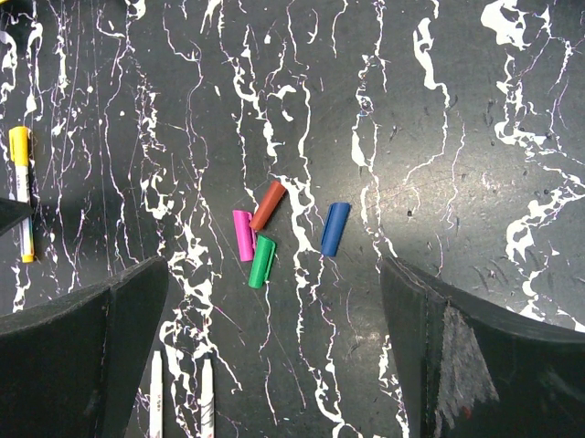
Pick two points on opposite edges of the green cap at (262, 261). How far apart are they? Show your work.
Actual size ≈ 4.0 cm
Opposite edges: (257, 287), (267, 238)
Apparent size = √((267 - 257)² + (287 - 238)²) = 50 px
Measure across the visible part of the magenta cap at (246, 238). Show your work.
Actual size ≈ 3.9 cm
Opposite edges: (242, 211), (250, 260)
Apparent size = √((250 - 242)² + (260 - 211)²) = 50 px
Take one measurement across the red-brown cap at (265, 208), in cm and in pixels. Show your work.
Actual size ≈ 4.0 cm
Opposite edges: (254, 229), (280, 184)
Apparent size = √((280 - 254)² + (229 - 184)²) = 52 px
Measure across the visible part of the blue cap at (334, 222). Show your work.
Actual size ≈ 4.0 cm
Opposite edges: (325, 255), (341, 203)
Apparent size = √((341 - 325)² + (255 - 203)²) = 54 px
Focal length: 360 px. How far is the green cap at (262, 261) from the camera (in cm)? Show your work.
Distance = focal length · actual size / apparent size = 360 · 4.0 / 50 = 28.8 cm
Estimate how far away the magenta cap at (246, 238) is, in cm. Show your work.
Distance = focal length · actual size / apparent size = 360 · 3.9 / 50 = 28.1 cm
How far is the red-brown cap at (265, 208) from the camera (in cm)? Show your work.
Distance = focal length · actual size / apparent size = 360 · 4.0 / 52 = 27.7 cm
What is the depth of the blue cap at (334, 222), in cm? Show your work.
Distance = focal length · actual size / apparent size = 360 · 4.0 / 54 = 26.7 cm
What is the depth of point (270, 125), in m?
0.292
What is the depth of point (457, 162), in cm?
24.9
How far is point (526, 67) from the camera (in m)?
0.237
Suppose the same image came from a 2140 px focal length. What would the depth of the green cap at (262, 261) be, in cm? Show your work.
Distance = focal length · actual size / apparent size = 2140 · 4.0 / 50 = 171.2 cm
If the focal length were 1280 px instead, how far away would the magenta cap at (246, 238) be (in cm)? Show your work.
Distance = focal length · actual size / apparent size = 1280 · 3.9 / 50 = 99.8 cm
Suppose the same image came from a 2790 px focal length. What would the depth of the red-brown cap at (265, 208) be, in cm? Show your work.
Distance = focal length · actual size / apparent size = 2790 · 4.0 / 52 = 214.6 cm
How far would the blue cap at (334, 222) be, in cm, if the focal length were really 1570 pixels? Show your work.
Distance = focal length · actual size / apparent size = 1570 · 4.0 / 54 = 116.3 cm
